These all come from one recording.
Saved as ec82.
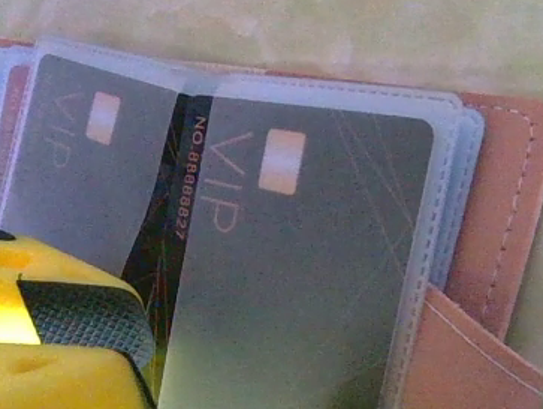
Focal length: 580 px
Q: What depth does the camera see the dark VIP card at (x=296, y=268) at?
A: roughly 10.0 centimeters
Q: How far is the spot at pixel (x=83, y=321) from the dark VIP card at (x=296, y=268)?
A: roughly 4.2 centimeters
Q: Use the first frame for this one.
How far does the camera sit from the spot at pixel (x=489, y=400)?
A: roughly 8.5 centimeters
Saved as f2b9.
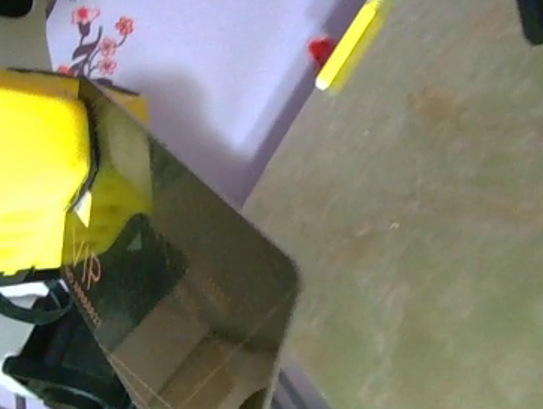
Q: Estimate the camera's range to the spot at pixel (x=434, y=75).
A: roughly 44.6 centimeters
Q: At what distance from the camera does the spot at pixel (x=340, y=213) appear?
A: roughly 46.3 centimeters
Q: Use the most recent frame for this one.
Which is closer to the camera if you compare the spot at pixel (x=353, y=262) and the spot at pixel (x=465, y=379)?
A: the spot at pixel (x=465, y=379)
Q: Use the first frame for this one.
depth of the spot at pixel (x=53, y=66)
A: roughly 14.4 centimeters
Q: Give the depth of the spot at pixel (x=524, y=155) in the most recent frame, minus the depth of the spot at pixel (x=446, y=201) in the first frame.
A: 22.4 centimeters
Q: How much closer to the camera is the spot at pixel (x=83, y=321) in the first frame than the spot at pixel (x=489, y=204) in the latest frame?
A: 20.9 centimeters
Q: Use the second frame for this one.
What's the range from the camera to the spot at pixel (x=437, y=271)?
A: roughly 32.7 centimeters
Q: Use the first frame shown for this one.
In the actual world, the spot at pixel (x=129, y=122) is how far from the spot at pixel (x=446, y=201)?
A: roughly 7.0 centimeters
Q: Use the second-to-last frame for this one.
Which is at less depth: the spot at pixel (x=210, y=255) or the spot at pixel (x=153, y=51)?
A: the spot at pixel (x=210, y=255)
